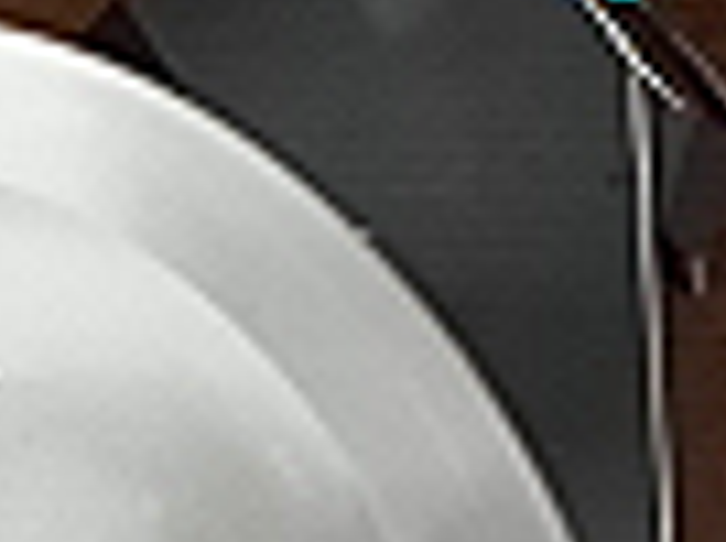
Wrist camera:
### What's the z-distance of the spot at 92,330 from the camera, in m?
0.17 metres

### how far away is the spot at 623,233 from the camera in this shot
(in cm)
51 centimetres

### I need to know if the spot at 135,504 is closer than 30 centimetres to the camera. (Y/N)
Y

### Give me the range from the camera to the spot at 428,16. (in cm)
53 centimetres

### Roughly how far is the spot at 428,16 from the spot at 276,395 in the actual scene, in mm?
406 millimetres

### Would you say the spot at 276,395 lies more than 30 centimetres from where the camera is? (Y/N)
N

